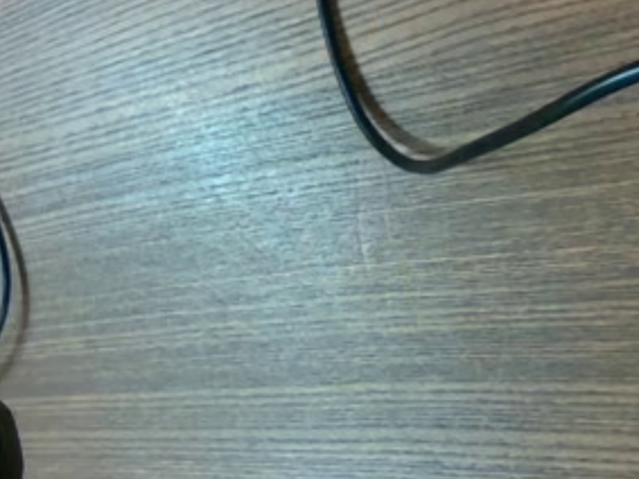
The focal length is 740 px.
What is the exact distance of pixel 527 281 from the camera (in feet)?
0.590

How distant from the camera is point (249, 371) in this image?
22.7cm

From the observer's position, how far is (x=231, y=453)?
235 millimetres

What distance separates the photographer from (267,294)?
0.220m

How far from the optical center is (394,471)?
0.206 meters

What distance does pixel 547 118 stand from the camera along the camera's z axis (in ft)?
0.564

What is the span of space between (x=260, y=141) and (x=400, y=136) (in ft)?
0.148

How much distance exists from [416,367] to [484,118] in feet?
0.225

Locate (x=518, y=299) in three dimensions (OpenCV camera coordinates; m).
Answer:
(0.050, 0.015, 0.182)

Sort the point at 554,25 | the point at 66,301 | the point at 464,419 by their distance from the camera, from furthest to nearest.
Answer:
the point at 66,301
the point at 464,419
the point at 554,25

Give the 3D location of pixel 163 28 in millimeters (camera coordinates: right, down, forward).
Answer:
(-48, -66, 229)

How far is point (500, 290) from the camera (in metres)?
0.184

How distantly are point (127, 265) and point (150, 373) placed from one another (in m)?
0.036

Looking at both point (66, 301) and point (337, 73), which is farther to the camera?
point (66, 301)

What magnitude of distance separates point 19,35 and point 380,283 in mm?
161

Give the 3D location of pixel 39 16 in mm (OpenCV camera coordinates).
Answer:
(-97, -77, 256)

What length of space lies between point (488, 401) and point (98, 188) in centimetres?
14.5

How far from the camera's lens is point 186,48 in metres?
0.225

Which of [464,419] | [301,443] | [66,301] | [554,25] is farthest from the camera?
[66,301]

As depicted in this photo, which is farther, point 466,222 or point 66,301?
point 66,301

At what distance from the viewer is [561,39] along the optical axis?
16.8cm

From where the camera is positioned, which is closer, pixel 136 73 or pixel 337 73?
pixel 337 73

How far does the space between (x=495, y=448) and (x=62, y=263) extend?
0.524 ft
